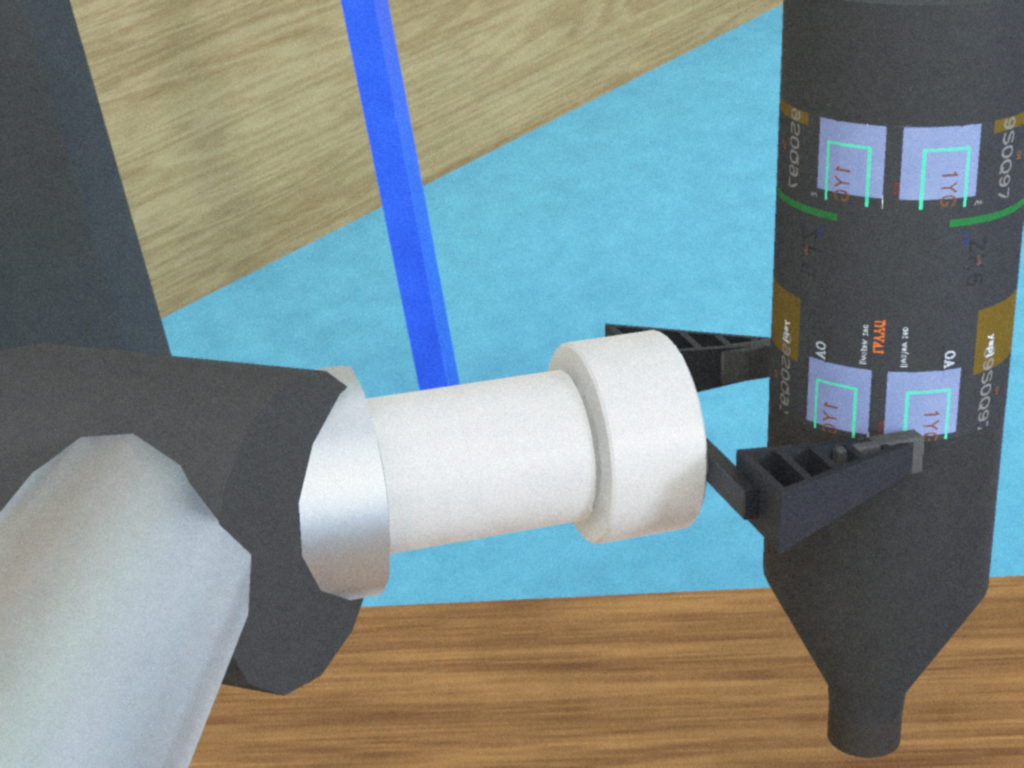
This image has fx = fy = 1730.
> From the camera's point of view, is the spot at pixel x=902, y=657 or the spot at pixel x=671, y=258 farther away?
The farther one is the spot at pixel x=671, y=258.
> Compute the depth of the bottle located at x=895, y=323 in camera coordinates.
Roughly 600 mm.
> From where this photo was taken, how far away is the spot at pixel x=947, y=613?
It's about 651 mm away.
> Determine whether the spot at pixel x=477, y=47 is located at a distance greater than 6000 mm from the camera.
no
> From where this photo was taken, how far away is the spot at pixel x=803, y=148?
It's about 598 mm away.
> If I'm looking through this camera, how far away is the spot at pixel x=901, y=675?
Depth: 677 mm.
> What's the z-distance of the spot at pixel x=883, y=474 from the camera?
The spot at pixel x=883, y=474 sits about 597 mm away.
